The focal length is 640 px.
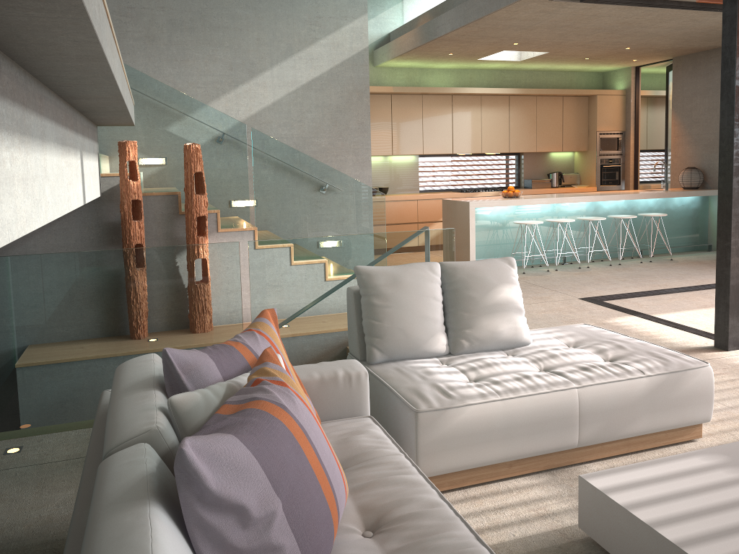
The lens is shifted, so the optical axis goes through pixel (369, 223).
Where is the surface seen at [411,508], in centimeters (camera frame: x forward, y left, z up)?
(186, -12, -83)

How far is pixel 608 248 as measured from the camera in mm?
8936

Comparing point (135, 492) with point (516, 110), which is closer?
point (135, 492)

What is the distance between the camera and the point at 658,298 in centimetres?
644

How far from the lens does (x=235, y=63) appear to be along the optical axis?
22.8ft

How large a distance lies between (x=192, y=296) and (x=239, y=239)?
82.8 inches

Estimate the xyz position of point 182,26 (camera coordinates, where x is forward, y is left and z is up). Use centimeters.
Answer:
(675, 197, 209)

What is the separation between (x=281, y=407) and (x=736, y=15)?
433 centimetres

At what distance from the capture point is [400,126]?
32.9 feet

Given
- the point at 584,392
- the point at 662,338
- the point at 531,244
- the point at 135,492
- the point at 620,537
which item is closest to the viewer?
the point at 135,492

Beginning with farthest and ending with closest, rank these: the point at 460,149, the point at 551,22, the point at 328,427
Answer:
the point at 460,149, the point at 551,22, the point at 328,427

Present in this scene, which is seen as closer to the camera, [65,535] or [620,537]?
[620,537]

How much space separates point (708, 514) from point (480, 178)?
30.5 feet

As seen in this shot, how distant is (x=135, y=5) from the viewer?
259 inches

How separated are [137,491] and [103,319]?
7.85ft

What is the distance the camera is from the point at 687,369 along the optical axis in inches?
120

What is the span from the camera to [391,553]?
166cm

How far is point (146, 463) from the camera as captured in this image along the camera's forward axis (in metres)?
1.44

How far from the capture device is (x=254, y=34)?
6988mm

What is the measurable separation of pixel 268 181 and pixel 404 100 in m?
4.70

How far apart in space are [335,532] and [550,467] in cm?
161

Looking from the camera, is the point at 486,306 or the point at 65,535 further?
the point at 486,306

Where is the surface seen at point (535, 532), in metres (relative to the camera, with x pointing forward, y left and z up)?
(2.42, -0.63, -1.17)
